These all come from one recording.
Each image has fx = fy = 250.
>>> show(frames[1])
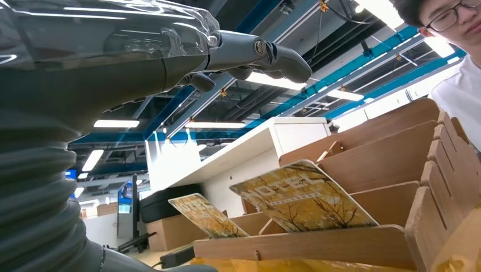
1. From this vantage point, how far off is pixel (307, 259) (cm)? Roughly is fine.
I'd say 13 centimetres.
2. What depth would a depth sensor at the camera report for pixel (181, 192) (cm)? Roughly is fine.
The camera is 100 centimetres from pixel (181, 192).
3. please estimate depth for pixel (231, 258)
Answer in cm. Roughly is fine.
About 18 centimetres.
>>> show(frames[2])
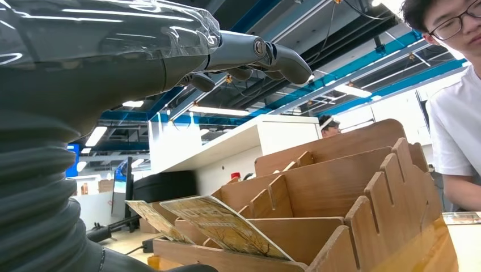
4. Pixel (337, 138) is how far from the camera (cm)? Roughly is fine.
I'd estimate 23 centimetres.
